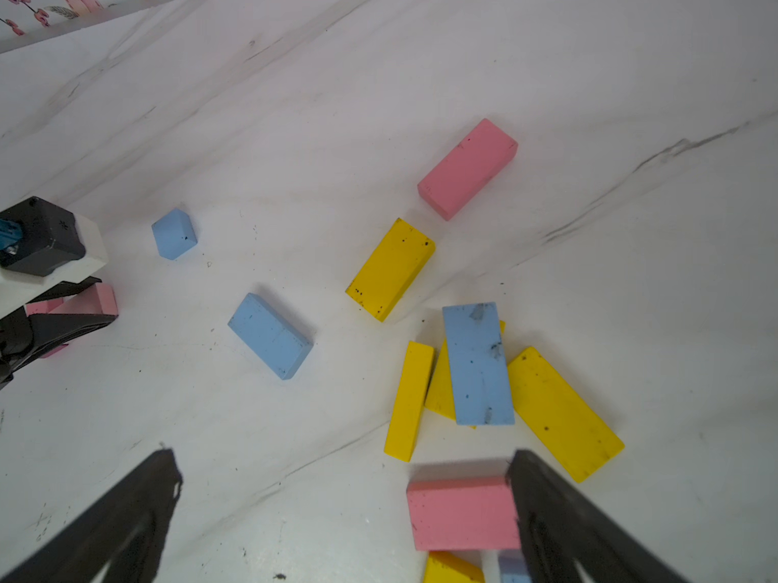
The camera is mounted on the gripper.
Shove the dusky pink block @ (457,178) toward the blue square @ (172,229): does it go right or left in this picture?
Left
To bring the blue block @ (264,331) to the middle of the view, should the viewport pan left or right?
Left
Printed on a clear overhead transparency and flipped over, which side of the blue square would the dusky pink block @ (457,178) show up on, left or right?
Left
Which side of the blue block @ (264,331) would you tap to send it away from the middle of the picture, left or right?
Right
